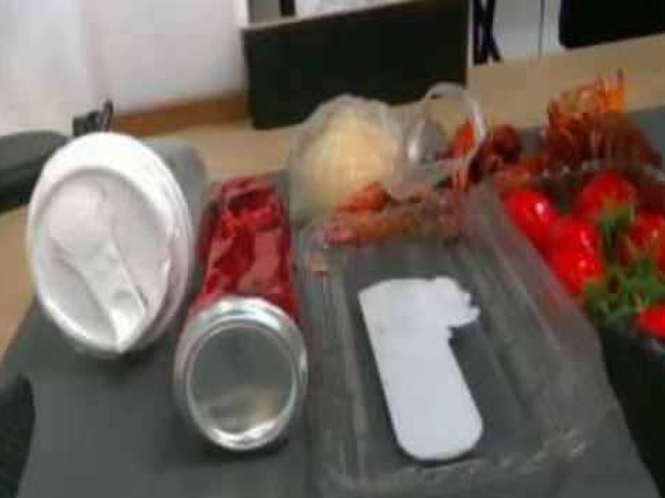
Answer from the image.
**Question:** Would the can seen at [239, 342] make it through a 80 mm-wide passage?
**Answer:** yes

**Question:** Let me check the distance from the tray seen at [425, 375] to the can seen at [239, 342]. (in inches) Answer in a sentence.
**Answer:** The distance from the tray seen at [425, 375] to the can seen at [239, 342] is 3.6 in.

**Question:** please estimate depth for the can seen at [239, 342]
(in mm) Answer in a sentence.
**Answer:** Along the camera's viewing axis, the can seen at [239, 342] is 277 mm out.

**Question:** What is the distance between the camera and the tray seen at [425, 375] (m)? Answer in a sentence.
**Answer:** The tray seen at [425, 375] appears at a camera distance of 0.313 m.

